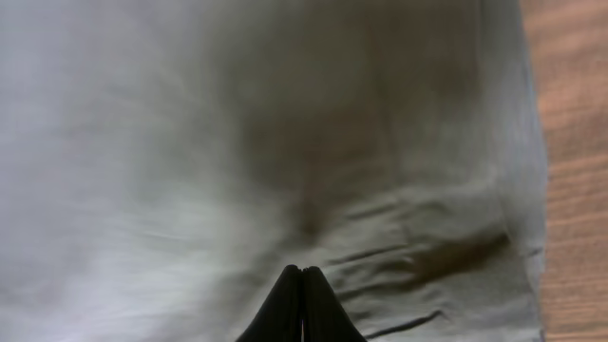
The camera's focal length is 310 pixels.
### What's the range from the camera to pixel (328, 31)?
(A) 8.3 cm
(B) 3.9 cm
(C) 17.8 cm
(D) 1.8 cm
(A)

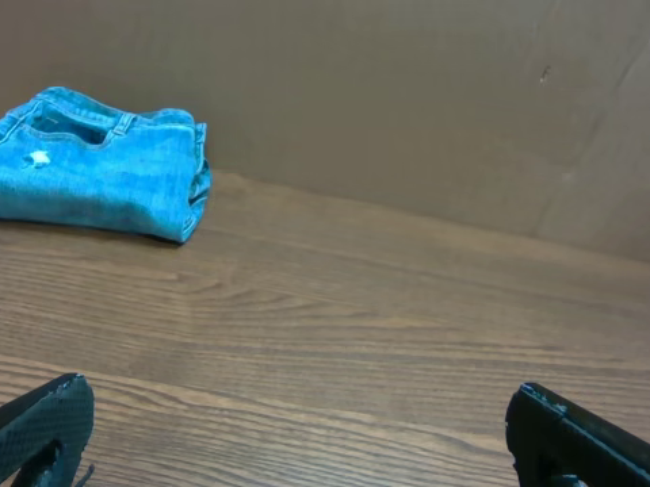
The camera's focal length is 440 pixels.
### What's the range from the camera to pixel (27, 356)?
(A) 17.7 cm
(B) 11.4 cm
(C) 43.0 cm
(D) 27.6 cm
(D)

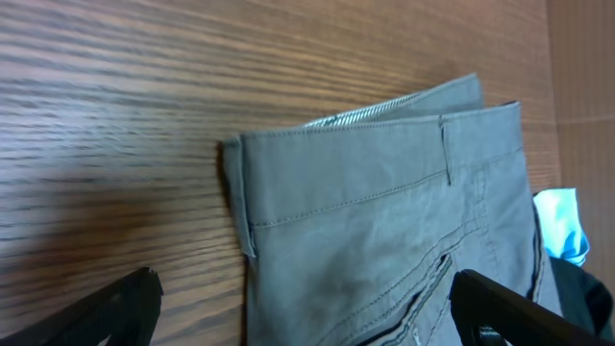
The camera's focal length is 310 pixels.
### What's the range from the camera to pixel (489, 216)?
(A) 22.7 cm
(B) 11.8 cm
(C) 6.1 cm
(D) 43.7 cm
(A)

